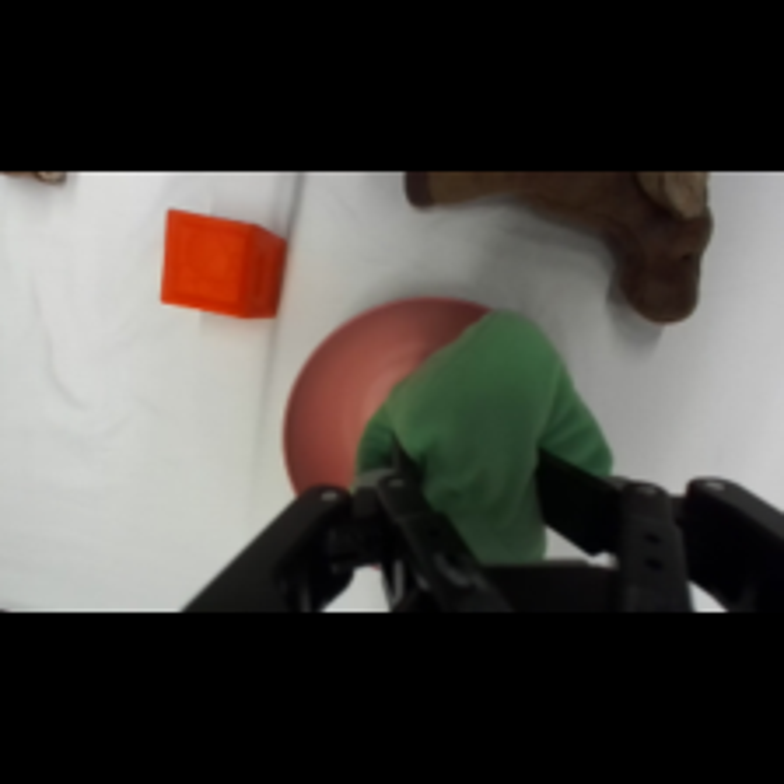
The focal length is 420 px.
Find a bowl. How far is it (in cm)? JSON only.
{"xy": [341, 393], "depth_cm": 29.3}
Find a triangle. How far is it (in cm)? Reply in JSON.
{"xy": [491, 428], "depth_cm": 13.4}
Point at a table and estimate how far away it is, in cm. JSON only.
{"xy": [106, 456], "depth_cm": 33.8}
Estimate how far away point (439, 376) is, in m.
0.141
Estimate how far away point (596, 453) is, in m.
0.147
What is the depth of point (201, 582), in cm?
35.4
